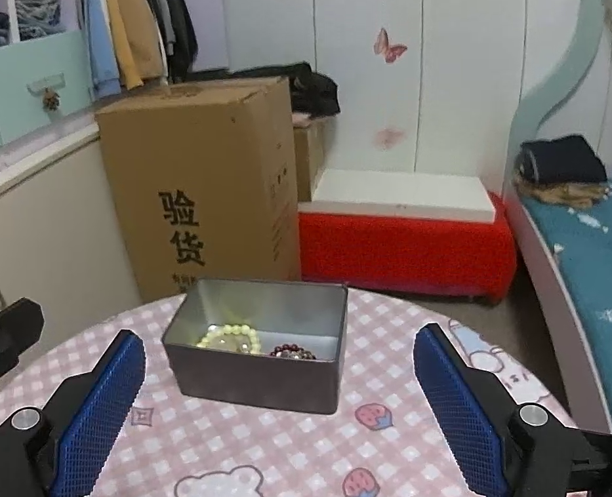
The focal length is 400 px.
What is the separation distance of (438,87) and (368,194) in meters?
0.504

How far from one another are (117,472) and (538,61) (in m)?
1.677

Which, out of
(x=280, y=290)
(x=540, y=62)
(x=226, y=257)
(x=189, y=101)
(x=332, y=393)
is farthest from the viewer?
(x=540, y=62)

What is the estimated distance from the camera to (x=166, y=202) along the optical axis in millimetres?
1013

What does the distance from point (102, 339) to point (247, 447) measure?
0.214 m

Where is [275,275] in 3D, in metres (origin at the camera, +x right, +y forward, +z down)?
(-0.083, 1.118, 0.075)

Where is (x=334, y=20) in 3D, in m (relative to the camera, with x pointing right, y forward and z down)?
(0.120, 1.336, -0.840)

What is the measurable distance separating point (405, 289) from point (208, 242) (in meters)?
0.762

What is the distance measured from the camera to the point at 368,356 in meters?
0.380

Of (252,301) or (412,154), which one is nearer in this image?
(252,301)

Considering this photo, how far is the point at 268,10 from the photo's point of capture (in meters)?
1.350

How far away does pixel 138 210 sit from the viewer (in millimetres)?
1053

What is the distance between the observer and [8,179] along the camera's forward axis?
0.713 m

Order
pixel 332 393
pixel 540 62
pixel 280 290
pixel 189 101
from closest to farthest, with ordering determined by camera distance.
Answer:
pixel 332 393, pixel 280 290, pixel 189 101, pixel 540 62

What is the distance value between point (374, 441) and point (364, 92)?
140.2 centimetres

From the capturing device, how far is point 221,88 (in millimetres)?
991

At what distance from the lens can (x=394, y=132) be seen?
5.022 ft

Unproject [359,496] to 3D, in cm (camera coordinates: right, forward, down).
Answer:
(4.2, 25.7, 18.2)

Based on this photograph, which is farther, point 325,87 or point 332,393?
point 325,87

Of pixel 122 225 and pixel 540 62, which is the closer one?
pixel 122 225

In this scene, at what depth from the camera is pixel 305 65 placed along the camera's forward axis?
3.999ft

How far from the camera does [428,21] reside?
1.272m

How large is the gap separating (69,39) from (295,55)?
0.845 m
